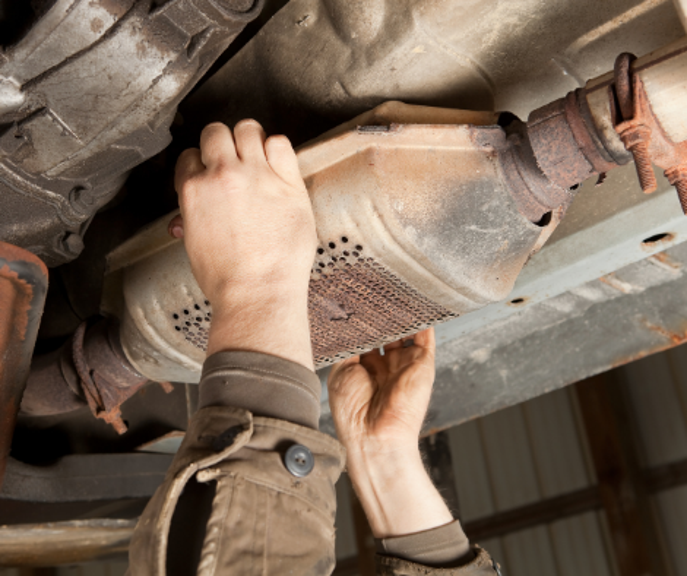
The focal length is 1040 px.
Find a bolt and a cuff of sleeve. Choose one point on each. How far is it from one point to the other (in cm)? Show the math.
Bolt: pixel (640, 155), depth ≈ 77.3 cm
Cuff of sleeve: pixel (262, 386), depth ≈ 76.0 cm
Gap in the image plane ≈ 32.6 cm
Depth gap = 77.3 - 76.0 = 1.3 cm
Straight-line distance = √(gap in the image plane² + depth gap²) = √(32.6² + 1.3²) = 32.6 cm
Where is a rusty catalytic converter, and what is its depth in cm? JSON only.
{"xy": [374, 239], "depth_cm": 85.4}
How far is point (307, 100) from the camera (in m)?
0.950
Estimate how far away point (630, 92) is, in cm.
77.6
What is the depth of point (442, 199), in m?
0.856
